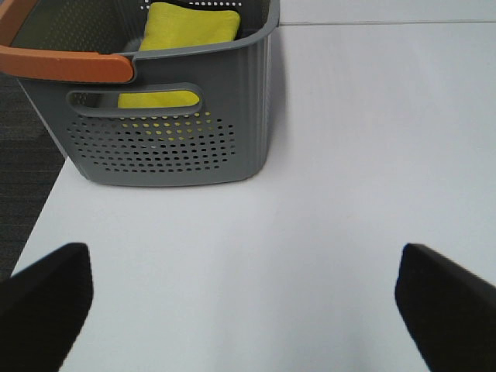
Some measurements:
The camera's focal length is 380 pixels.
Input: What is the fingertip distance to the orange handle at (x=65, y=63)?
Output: about 23.7 cm
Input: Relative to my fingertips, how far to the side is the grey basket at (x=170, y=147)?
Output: left 6.9 cm
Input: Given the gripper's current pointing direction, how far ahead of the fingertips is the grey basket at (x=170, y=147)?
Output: about 24.8 cm
